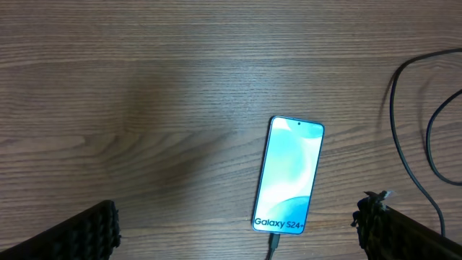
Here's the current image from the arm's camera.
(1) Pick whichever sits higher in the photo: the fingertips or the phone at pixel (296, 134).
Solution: The phone at pixel (296, 134).
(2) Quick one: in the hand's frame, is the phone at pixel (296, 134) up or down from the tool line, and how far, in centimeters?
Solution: Down by 6.9 cm.
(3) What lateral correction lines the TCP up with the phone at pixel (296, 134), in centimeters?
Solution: Right by 8.6 cm.
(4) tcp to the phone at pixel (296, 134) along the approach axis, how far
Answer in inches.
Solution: 8.1 in.
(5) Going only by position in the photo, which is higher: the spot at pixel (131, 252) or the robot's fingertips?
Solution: The robot's fingertips.
